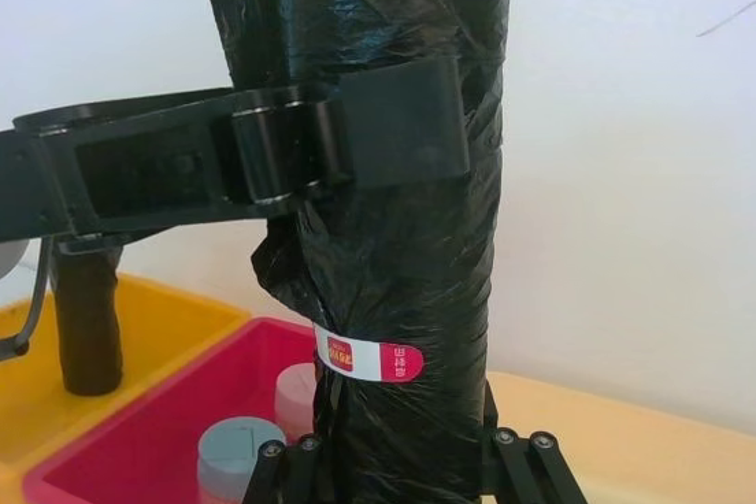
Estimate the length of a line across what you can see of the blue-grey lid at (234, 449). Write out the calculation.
Physical size ≈ 5.0 cm
Edges: (205, 489), (258, 418)
Size in the image = √((258 − 205)² + (489 − 418)²) = 89 px
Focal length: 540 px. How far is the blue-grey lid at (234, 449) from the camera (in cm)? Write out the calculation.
Depth = focal length × physical size / size in the image = 540 × 5.0 / 89 = 30.3 cm
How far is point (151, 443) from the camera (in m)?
0.37
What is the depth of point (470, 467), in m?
0.14
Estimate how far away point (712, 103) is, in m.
0.40
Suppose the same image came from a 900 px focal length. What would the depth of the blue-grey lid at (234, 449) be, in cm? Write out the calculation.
Depth = focal length × physical size / size in the image = 900 × 5.0 / 89 = 50.6 cm
